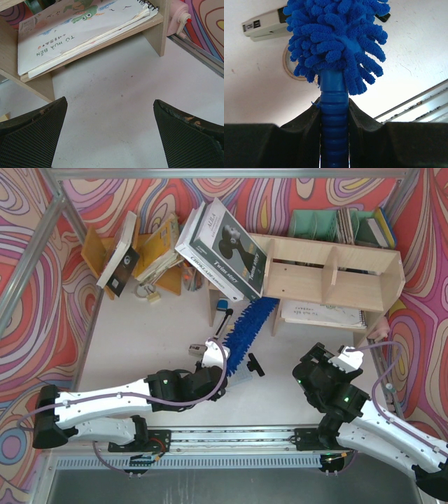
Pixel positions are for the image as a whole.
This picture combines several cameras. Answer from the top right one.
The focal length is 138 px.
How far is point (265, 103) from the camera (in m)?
0.30
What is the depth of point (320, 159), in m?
0.12
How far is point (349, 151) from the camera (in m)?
0.11
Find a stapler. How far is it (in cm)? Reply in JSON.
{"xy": [263, 24], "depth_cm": 25.1}
